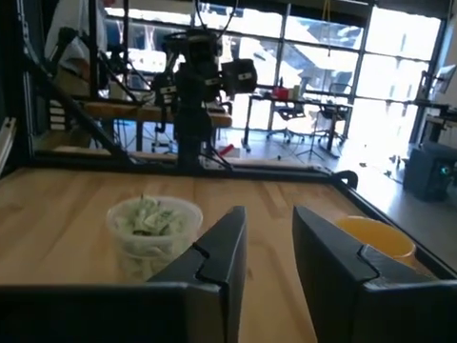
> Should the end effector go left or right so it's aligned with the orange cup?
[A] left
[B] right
B
